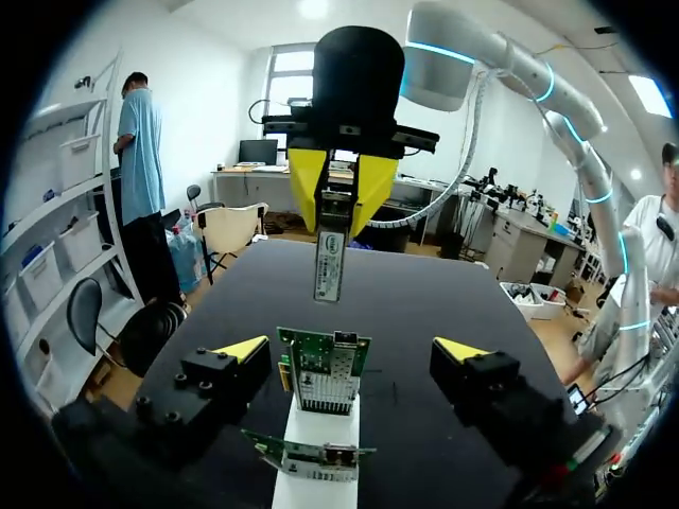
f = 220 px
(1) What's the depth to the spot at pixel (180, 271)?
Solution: roughly 1318 mm
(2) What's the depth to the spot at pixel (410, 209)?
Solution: roughly 2414 mm
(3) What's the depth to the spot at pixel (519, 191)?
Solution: roughly 1625 mm
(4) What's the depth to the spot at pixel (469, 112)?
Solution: roughly 2169 mm
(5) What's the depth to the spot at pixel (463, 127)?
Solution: roughly 2289 mm
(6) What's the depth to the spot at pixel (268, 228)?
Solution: roughly 2678 mm
